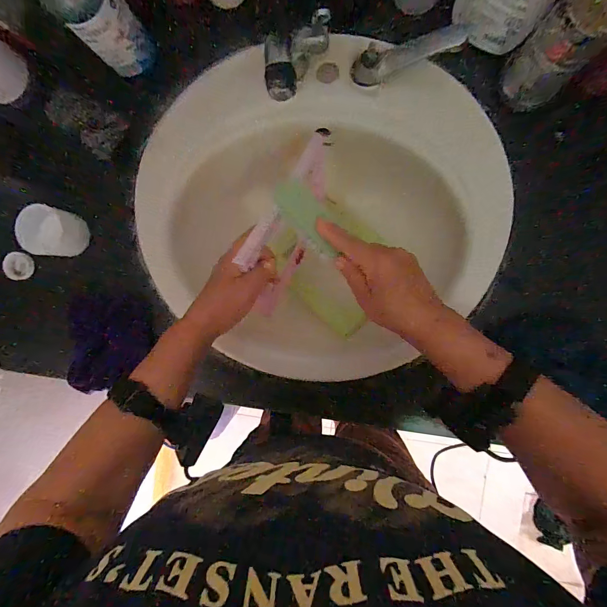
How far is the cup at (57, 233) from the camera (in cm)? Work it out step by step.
Endpoints: (14, 232), (90, 232)
Actual size ≈ 10.4 cm
Size in pixels = 90 - 14 = 76 px
Focal length ≈ 340 px
Depth = focal length × actual size / size in pixels = 340 × 10.4 / 76 = 46.5 cm
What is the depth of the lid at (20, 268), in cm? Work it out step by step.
Endpoints: (1, 266), (35, 266)
Actual size ≈ 4.9 cm
Size in pixels = 35 - 1 = 34 px
Depth = focal length × actual size / size in pixels = 340 × 4.9 / 34 = 49.0 cm
